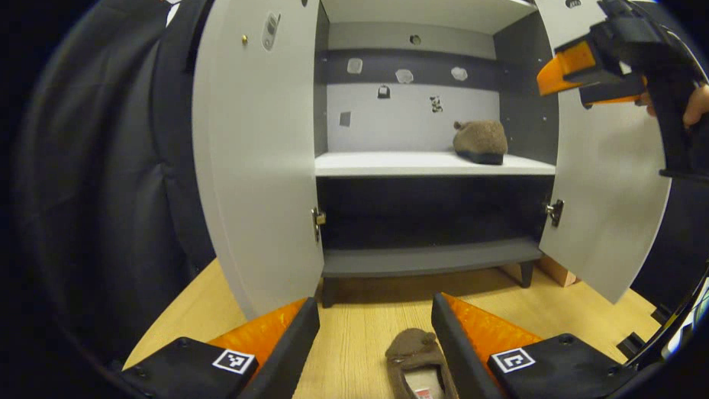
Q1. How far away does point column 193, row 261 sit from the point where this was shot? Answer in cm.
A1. Somewhere near 88.8 centimetres.

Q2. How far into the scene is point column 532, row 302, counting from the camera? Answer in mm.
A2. Looks like 399 millimetres.

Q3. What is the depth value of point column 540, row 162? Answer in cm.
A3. About 42.0 centimetres.

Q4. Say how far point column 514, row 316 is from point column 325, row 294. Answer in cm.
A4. It's about 41.1 centimetres.

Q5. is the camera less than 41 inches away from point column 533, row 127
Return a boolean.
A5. true

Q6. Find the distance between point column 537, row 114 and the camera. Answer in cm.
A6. 41.7 centimetres.

